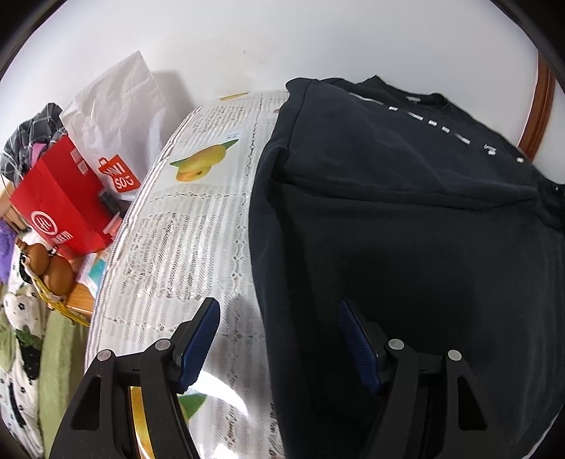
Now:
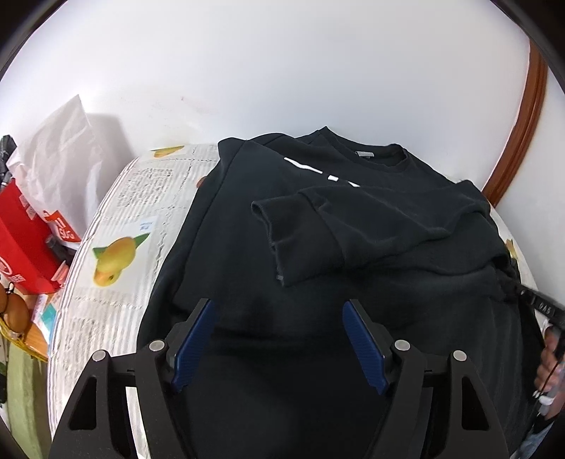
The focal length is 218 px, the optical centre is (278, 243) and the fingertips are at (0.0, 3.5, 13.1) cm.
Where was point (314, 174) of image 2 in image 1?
[376, 105]
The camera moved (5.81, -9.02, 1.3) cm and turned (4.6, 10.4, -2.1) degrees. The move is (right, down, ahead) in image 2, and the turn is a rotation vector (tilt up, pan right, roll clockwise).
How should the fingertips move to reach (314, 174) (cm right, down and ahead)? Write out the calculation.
Match in image 1: (376, 105)
Lens distortion: too large to triangulate
Depth ≈ 27.9 cm
Right of the camera ≈ 4.7 cm
Down from the camera ≈ -9.2 cm
From the fingertips = (right, down, depth) − fingertips = (4.7, -9.2, 27.9) − (0.0, 3.5, 13.1) = (4.7, -12.7, 14.8) cm
Between the fingers? no
